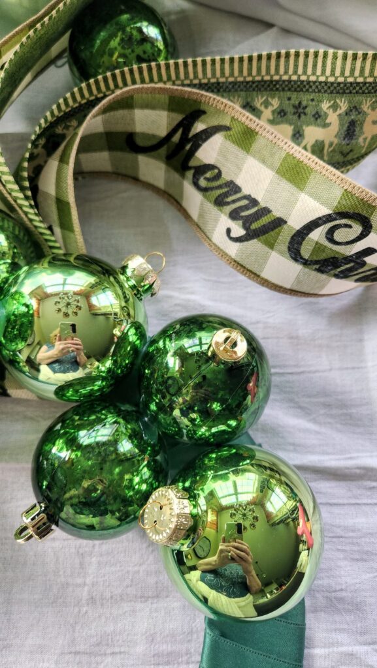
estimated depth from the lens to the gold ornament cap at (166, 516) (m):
0.311
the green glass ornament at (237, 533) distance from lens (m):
0.320
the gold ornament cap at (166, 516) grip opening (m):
0.022
